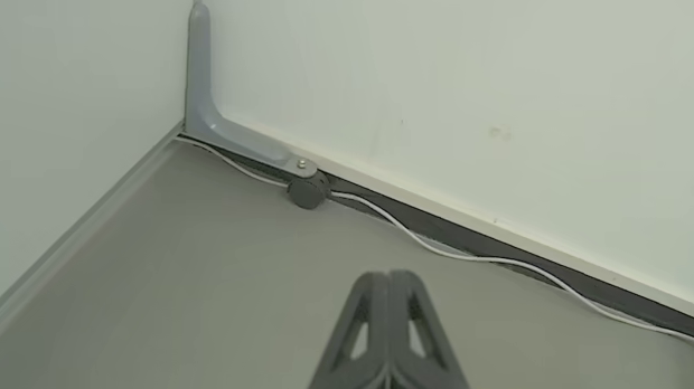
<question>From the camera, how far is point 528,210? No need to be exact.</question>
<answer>It's about 724 millimetres away.</answer>
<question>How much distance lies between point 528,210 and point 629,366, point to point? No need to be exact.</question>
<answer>Estimated: 244 millimetres.</answer>
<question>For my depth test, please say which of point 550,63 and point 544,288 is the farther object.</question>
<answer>I'd go with point 544,288.</answer>
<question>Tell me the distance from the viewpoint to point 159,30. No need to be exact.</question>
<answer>594 millimetres or so.</answer>
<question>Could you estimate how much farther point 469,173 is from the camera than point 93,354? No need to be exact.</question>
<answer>200 millimetres, approximately.</answer>
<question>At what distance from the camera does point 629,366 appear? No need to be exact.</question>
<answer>The depth is 678 millimetres.</answer>
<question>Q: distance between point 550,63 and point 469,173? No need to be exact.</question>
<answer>Around 169 millimetres.</answer>
